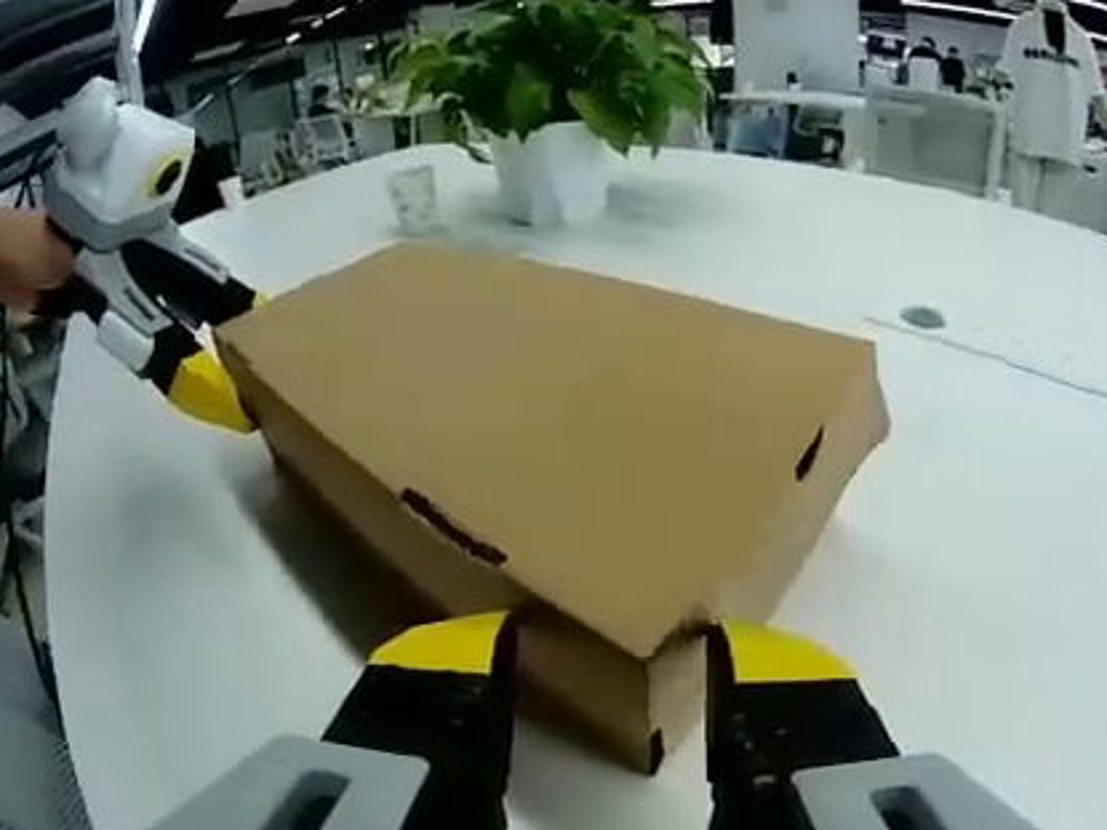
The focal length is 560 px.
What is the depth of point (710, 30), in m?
5.20
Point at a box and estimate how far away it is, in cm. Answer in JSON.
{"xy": [612, 460], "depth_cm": 14.1}
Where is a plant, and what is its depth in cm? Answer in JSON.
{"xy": [564, 54], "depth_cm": 54.9}
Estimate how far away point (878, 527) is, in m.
0.23
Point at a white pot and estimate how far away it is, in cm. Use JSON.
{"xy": [553, 174], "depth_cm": 64.2}
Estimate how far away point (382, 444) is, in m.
0.15
